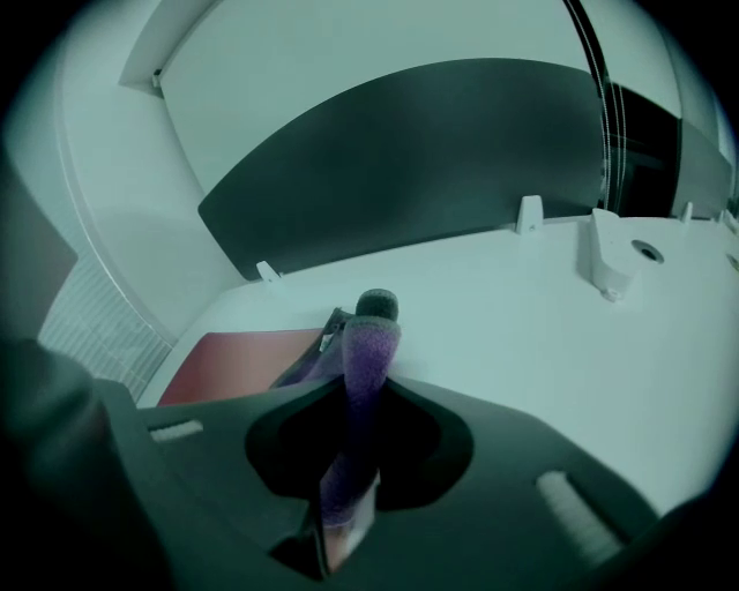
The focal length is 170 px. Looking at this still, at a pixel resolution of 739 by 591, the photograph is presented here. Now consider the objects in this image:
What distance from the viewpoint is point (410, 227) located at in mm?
265

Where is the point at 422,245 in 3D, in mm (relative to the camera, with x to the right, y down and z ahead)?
(96, -81, 290)

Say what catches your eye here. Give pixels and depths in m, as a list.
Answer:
- cloth (365, 375): 0.090 m

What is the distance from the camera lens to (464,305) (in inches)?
6.98

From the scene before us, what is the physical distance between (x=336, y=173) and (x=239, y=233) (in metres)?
0.267

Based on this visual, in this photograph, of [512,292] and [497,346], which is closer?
[497,346]

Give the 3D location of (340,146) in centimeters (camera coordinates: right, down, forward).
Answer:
(-3.6, -20.1, 19.8)

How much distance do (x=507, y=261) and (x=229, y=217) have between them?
0.514 meters

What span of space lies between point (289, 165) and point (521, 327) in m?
0.366

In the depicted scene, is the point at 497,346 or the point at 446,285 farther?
the point at 446,285

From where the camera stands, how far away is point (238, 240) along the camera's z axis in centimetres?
34.6

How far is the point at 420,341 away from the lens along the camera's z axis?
16.6cm

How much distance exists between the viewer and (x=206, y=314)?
1.467ft

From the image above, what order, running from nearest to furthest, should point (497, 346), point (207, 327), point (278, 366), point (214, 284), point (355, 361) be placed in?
point (355, 361)
point (497, 346)
point (278, 366)
point (207, 327)
point (214, 284)

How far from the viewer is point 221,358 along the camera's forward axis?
24.9 cm

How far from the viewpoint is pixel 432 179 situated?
20.7cm

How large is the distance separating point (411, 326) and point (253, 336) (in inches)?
10.05

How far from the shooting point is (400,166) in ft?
0.673
